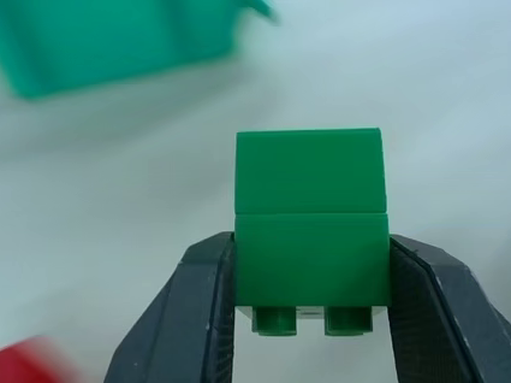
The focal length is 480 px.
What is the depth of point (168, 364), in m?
0.060
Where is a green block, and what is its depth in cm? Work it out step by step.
Position in the image: (310, 229)
Edges: (312, 130), (312, 306)
Apparent size = 306 - 130 = 176 px
Physical size ≈ 3.6 cm
Depth = focal length × physical size / apparent size = 480 × 3.6 / 176 = 9.8 cm
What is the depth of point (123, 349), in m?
0.063
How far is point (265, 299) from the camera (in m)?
0.091
